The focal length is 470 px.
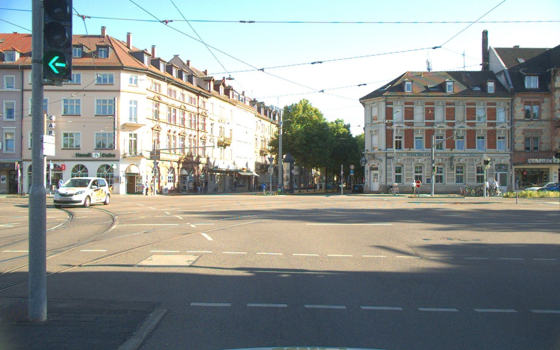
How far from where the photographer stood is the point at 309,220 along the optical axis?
1627cm

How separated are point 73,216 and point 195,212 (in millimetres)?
4685

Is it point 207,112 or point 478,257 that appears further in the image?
point 207,112

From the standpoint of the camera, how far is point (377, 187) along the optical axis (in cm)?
5751

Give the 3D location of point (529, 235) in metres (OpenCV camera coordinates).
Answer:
(6.81, 1.68, 13.09)

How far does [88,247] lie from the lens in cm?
965

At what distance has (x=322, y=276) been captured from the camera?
24.1 ft

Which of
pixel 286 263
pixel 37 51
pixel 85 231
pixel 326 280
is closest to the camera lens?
pixel 37 51

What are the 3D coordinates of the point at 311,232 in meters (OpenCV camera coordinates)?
(0.76, 1.59, 13.15)

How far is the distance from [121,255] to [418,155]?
169ft

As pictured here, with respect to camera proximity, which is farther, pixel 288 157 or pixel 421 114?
pixel 288 157

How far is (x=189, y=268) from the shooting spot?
7508 mm

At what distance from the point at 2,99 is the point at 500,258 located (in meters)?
60.4

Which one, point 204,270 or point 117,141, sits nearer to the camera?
point 204,270

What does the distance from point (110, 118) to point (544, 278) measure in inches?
2161

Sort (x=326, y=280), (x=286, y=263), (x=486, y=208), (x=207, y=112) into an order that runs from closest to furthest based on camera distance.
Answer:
(x=326, y=280) → (x=286, y=263) → (x=486, y=208) → (x=207, y=112)

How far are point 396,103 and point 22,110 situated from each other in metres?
44.6

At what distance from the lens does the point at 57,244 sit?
1015cm

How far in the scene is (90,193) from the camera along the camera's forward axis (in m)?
23.8

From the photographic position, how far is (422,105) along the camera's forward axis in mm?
56821

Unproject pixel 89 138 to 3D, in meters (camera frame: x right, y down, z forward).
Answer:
(-23.14, -3.76, 55.77)

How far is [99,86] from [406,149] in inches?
1466

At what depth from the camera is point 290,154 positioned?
6425cm
